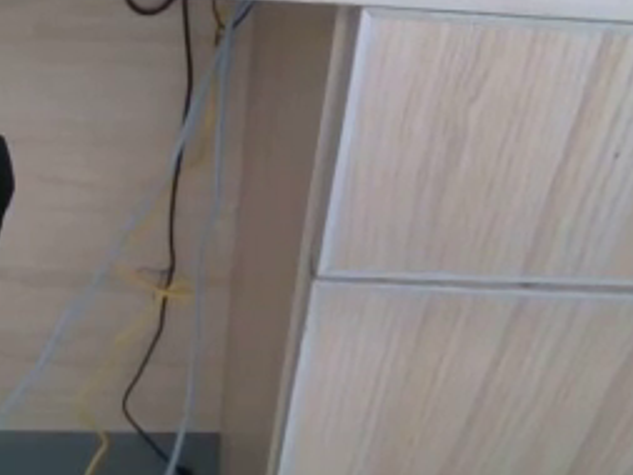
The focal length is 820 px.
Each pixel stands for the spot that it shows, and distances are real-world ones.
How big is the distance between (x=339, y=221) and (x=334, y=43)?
0.085 meters

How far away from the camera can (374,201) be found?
13.58 inches

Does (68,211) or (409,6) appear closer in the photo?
(409,6)

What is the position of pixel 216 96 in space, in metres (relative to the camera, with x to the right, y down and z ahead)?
(-0.103, -0.140, 0.806)

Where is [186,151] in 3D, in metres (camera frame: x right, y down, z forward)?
(-0.140, -0.089, 0.853)

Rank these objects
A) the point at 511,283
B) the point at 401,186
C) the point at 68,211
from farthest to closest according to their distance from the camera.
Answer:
the point at 68,211 → the point at 511,283 → the point at 401,186

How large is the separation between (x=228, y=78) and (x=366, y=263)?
0.462m

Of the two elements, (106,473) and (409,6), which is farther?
(106,473)

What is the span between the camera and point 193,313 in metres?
1.019

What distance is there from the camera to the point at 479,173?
33.9 centimetres

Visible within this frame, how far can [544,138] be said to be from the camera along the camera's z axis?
0.330 m

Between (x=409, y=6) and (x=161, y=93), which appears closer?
(x=409, y=6)

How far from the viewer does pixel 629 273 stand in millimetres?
391

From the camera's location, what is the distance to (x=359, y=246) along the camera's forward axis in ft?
1.188

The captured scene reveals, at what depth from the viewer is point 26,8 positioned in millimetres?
751

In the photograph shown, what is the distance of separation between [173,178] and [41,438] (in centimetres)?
48.8

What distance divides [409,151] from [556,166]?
0.208 feet

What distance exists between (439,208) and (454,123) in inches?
1.75

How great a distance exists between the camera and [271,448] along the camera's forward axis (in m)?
0.461

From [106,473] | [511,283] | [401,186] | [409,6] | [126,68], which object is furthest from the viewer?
[106,473]

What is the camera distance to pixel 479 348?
1.376ft

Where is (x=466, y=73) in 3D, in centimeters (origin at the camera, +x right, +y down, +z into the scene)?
(5.5, -6.1, 30.4)

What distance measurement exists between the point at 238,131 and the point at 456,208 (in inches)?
20.21
